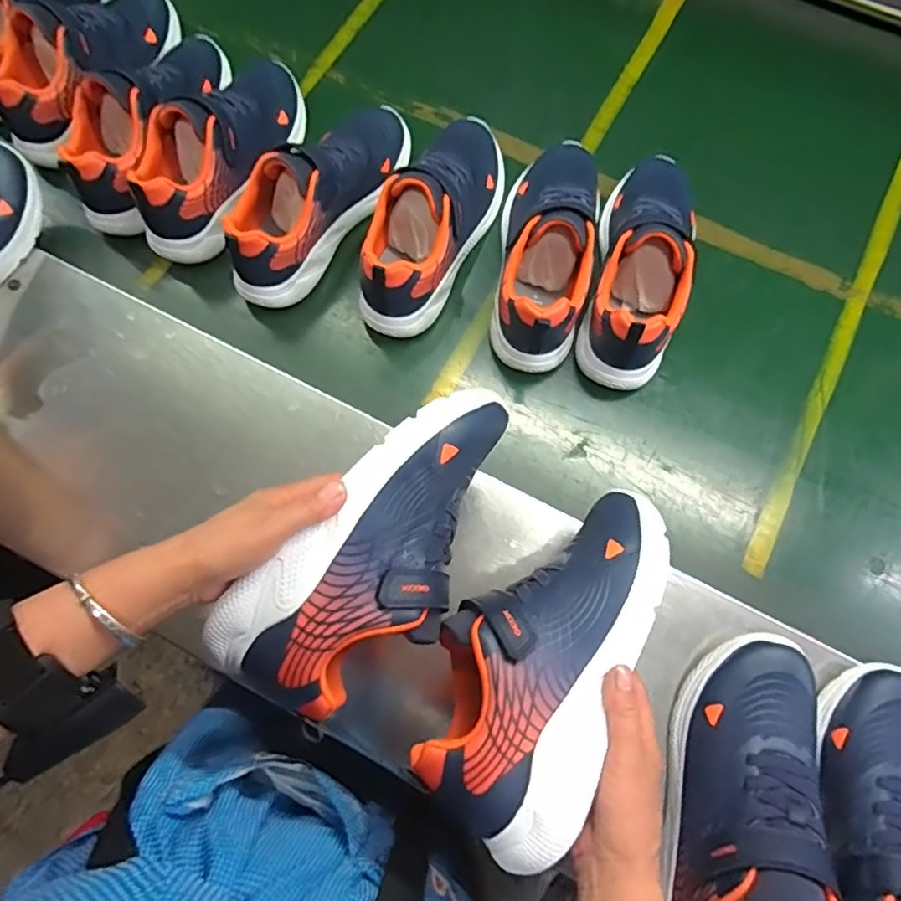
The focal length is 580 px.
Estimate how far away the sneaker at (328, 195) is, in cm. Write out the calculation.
Edges: (386, 105), (239, 296)
True span across the line of sight ≈ 25.4 cm
Apparent span = √((386 − 239)² + (296 − 105)²) = 241 px
Distance from the camera = focal length × true span / apparent span = 580 × 25.4 / 241 = 61.1 cm
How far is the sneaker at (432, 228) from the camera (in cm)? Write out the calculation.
Edges: (485, 122), (367, 326)
True span across the line of sight ≈ 24.6 cm
Apparent span = √((485 − 367)² + (326 − 122)²) = 236 px
Distance from the camera = focal length × true span / apparent span = 580 × 24.6 / 236 = 60.5 cm
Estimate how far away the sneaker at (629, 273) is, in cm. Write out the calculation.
Edges: (667, 156), (620, 392)
True span across the line of sight ≈ 24.4 cm
Apparent span = √((667 − 620)² + (392 − 156)²) = 241 px
Distance from the camera = focal length × true span / apparent span = 580 × 24.4 / 241 = 58.7 cm
